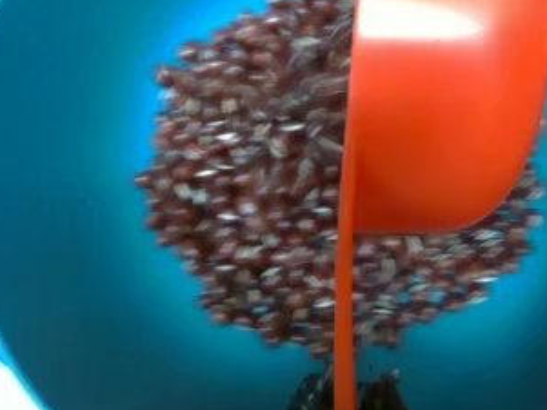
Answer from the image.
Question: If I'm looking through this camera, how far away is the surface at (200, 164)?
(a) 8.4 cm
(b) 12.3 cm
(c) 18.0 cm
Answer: (c)

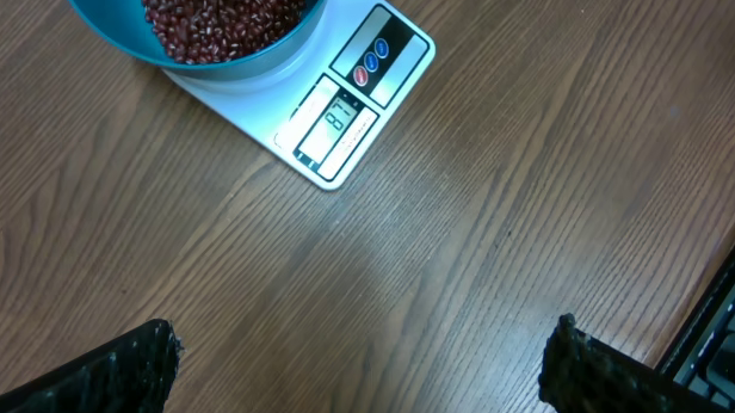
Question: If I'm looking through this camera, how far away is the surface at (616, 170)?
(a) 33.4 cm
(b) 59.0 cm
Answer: (a)

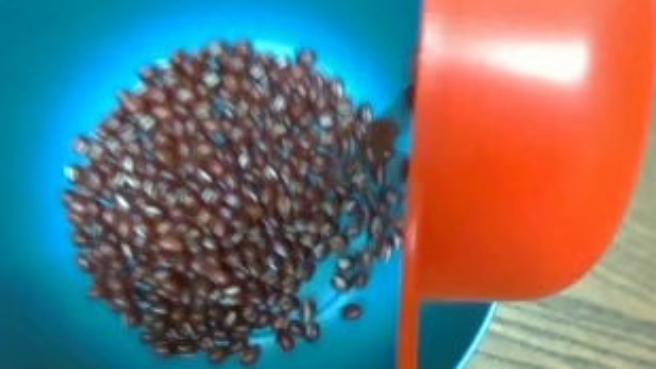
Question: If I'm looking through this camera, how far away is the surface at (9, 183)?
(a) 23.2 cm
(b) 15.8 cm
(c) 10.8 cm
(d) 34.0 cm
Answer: (a)

